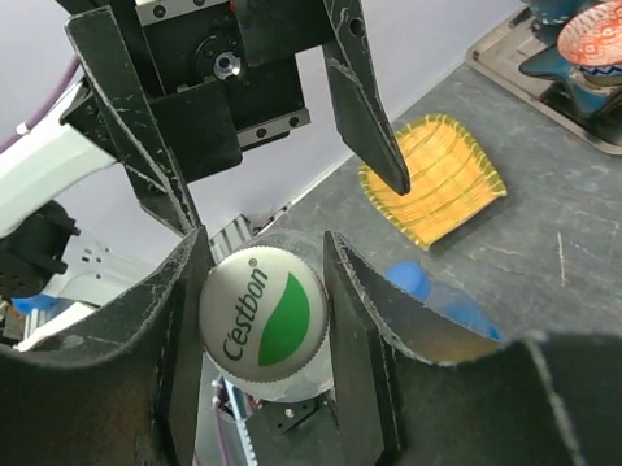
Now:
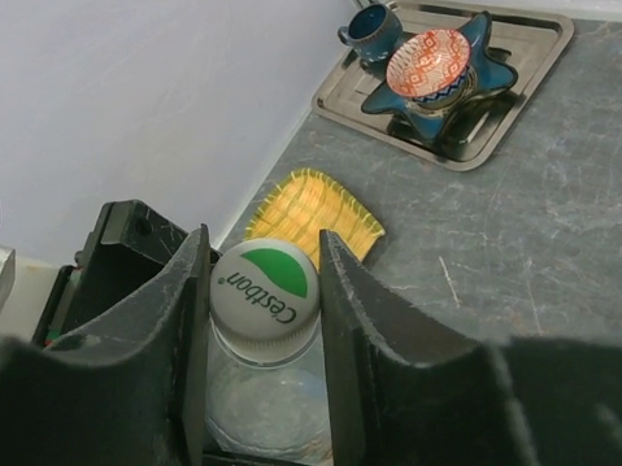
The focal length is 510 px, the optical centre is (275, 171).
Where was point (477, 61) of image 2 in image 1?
out of view
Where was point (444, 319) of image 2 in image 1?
[544, 293]
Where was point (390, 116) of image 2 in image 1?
[548, 82]
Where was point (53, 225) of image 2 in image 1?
hidden
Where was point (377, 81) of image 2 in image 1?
[544, 45]
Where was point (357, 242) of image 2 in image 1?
[475, 196]
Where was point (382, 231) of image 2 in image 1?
[504, 192]
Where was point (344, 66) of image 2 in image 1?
[512, 24]
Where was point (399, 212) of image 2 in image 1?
[528, 179]
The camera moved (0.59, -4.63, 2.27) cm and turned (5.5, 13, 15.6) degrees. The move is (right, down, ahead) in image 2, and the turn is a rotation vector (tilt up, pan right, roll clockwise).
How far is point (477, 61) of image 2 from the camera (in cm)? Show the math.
Match in image 1: out of view, so can't triangulate
Estimated depth ≈ 67.5 cm
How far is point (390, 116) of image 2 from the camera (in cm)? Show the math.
Match in image 1: (548, 82)
Lens distortion: small
Corrected for the turn = (548, 82) rotated by (-5.5, -13, -15.6) degrees = (388, 88)
Parallax in y = 88 − 116 = -28 px
Pixels from centre = 88 − 171 = -83 px
Depth = (focal length × move down − pixels from centre × move ahead) ÷ parallax = (510 × (-4.63) − (-83) × 2.27) ÷ (-28) = (-2361.3 − (-188.41)) ÷ (-28) = -2172.89 ÷ (-28) = 77.6 cm
